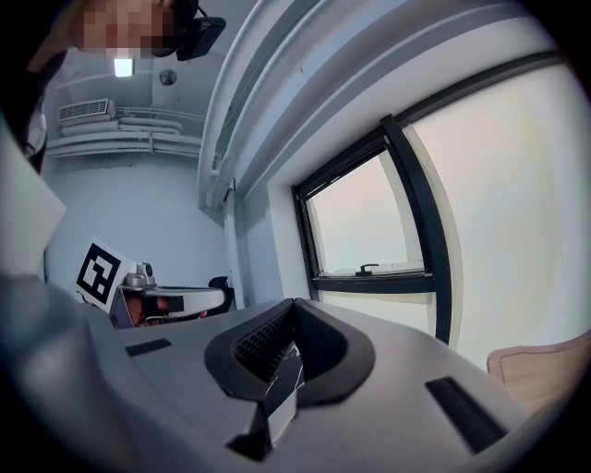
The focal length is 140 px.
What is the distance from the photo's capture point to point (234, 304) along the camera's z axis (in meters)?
1.360

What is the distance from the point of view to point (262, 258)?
1.245 metres

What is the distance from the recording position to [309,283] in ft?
3.718

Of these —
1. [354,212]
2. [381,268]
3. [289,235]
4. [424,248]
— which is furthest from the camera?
[289,235]

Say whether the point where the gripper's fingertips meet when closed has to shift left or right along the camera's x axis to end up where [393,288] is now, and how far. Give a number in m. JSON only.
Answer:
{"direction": "right", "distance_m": 0.545}

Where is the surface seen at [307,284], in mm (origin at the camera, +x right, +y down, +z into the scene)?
(92, 424, 1138)

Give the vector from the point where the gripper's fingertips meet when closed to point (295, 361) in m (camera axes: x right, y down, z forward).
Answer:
(0.003, 0.467, 0.345)

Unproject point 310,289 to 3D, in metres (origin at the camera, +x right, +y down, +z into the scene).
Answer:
(0.123, 0.468, 1.122)

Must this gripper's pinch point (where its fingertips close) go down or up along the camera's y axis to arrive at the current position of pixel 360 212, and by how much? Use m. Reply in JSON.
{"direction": "up", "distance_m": 0.191}

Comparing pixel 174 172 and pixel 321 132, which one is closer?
pixel 321 132

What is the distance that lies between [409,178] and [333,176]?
1.634ft

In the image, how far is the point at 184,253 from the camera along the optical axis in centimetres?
149.9

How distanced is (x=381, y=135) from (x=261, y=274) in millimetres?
1413

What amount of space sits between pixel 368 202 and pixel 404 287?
541 millimetres

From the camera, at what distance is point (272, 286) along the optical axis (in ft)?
3.609

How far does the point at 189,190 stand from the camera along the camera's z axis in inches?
65.92

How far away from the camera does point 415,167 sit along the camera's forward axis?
0.507 meters

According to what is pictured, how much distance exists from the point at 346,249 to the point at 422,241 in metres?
0.502

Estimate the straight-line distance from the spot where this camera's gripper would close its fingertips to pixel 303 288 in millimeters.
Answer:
1069

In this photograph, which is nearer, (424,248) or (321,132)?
(424,248)

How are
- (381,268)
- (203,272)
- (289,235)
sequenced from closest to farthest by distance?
(381,268), (289,235), (203,272)

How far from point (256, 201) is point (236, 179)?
43.2 cm

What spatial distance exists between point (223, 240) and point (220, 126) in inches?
56.31

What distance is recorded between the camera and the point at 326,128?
637mm

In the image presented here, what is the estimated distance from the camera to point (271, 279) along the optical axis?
44.16 inches

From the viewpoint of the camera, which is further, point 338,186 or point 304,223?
point 304,223

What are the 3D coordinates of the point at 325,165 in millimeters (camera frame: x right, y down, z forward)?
(223, -516, 985)
